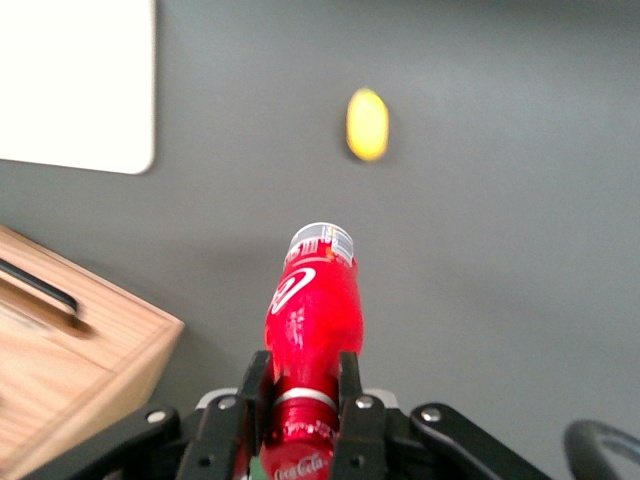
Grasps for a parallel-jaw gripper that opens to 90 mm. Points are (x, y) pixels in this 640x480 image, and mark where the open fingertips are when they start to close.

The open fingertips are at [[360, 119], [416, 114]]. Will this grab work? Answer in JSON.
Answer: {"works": false, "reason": "finger_hits_object"}

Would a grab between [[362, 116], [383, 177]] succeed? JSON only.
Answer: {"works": false, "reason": "finger_hits_object"}

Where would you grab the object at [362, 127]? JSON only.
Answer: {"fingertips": [[340, 128], [393, 123]]}

